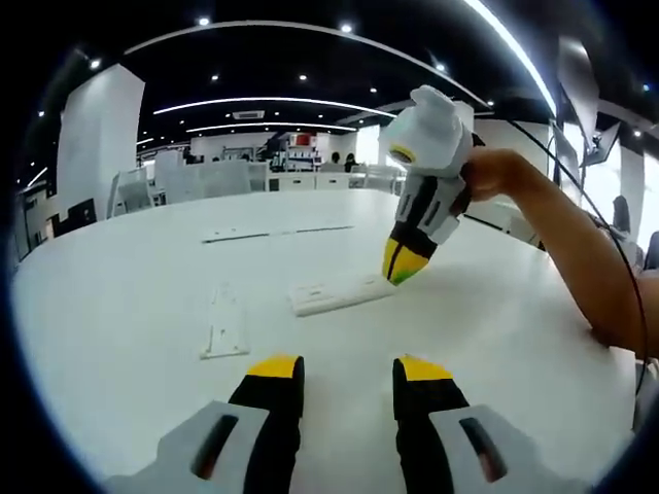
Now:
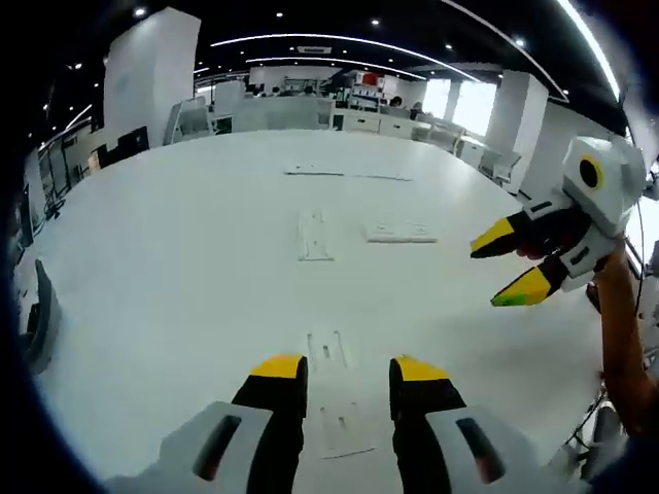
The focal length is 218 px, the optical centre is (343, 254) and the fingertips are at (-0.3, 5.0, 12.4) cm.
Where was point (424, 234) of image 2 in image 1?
[373, 288]
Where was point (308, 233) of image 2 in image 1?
[214, 319]
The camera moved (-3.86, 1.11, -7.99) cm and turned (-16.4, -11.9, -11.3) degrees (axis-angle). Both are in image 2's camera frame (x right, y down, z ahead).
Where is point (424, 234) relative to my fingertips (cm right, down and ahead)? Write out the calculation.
Same point in image 1: (373, 288)
Lens distortion: small
Corrected for the turn = (373, 288) rotated by (16.4, 11.9, 11.3) degrees = (419, 236)
Parallax in x = 419 - 424 = -5 px, too small to triangulate
Depth by eye ≈ 30.7 cm
Right of the camera ≈ 12.0 cm
Down from the camera ≈ -3.1 cm
From the fingertips = (right, down, depth) - fingertips = (12.0, -3.1, 30.7) - (-0.3, 5.0, 12.4) = (12.3, -8.1, 18.3) cm
Would the fingertips close on that exact spot? no
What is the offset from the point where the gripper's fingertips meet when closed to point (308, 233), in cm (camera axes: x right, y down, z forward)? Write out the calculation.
Same point in image 1: (214, 319)
Lens distortion: too large to triangulate
Depth by eye ≈ 27.9 cm
Right of the camera ≈ -4.6 cm
Down from the camera ≈ -2.8 cm
From the fingertips = (right, down, depth) - fingertips = (-4.6, -2.8, 27.9) - (-0.3, 5.0, 12.4) = (-4.3, -7.8, 15.5) cm
Would the fingertips close on that exact spot? no
